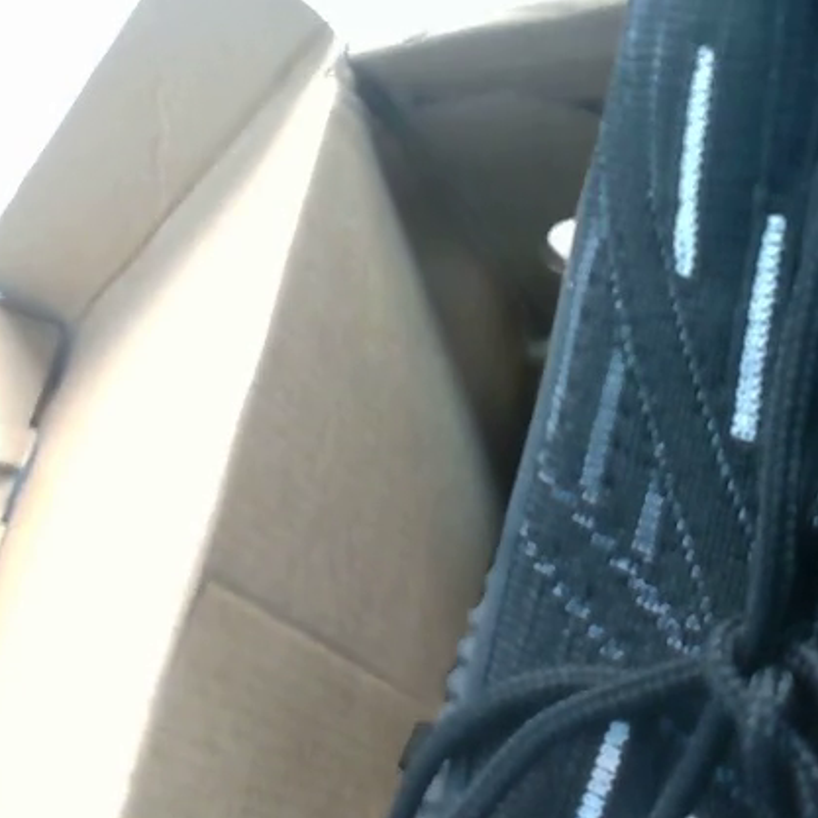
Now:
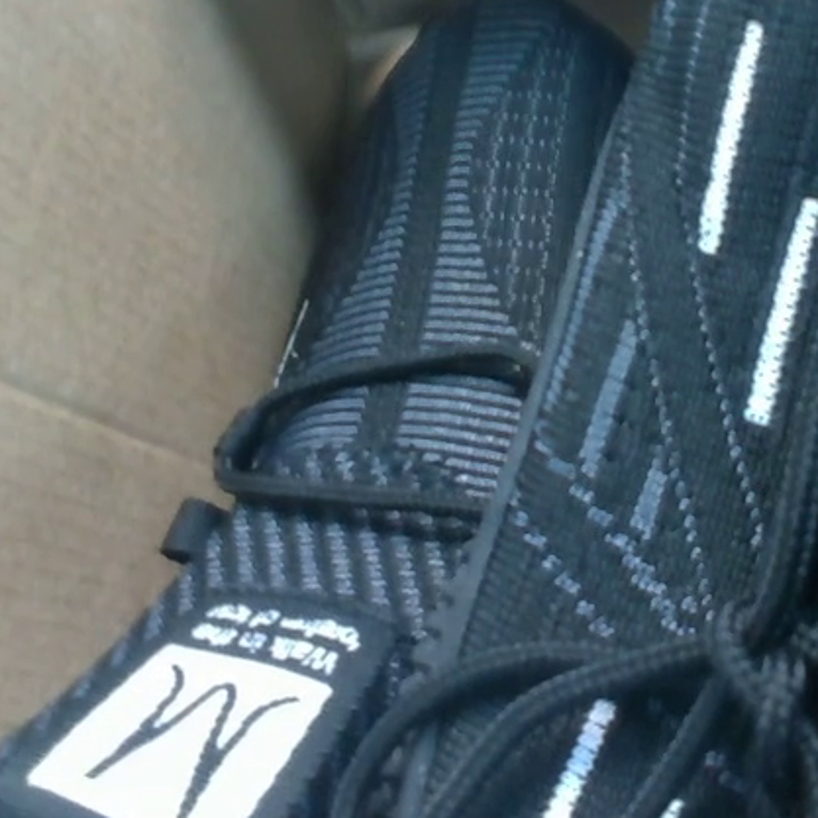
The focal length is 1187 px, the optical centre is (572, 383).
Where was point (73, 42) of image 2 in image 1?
[349, 358]
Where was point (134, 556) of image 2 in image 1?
[363, 775]
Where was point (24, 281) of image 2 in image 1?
[307, 543]
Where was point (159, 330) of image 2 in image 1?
[390, 583]
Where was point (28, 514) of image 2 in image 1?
[296, 734]
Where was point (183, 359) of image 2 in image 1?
[404, 608]
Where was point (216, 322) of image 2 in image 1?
[428, 577]
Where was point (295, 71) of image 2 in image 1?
[490, 371]
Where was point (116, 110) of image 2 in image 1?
[372, 408]
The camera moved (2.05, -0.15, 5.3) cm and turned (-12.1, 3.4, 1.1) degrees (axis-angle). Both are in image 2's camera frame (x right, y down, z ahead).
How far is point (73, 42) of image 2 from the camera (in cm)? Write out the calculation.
Match in image 1: (349, 358)
Lens distortion: small
With the camera's turn undone = (349, 358) rotated by (12.1, -3.4, -1.1) degrees = (265, 105)
Parallax in x = 265 - 73 = 192 px
Pixels from centre = 265 - 572 = -307 px
Depth = (focal length * move right - pixels from centre * move ahead) / parallax = (1187 * 2.05 - (-307) * 5.3) / 192 = (2433.35 - (-1627.1)) / 192 = 4060.45 / 192 = 21.1 cm
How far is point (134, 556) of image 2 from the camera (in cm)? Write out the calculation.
Match in image 1: (363, 775)
Lens distortion: small
With the camera's turn undone = (363, 775) rotated by (12.1, -3.4, -1.1) degrees = (306, 519)
Parallax in x = 306 - 134 = 172 px
Pixels from centre = 306 - 572 = -266 px
Depth = (focal length * move right - pixels from centre * move ahead) / parallax = (1187 * 2.05 - (-266) * 5.3) / 172 = (2433.35 - (-1409.8)) / 172 = 3843.15 / 172 = 22.3 cm
